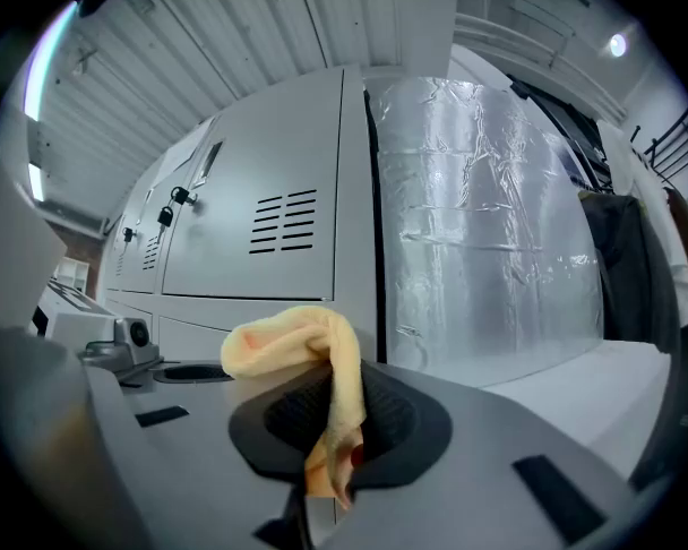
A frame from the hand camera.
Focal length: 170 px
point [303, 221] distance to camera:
14.4cm
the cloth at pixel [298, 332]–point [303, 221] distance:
9.2cm
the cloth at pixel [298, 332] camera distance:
10.8cm
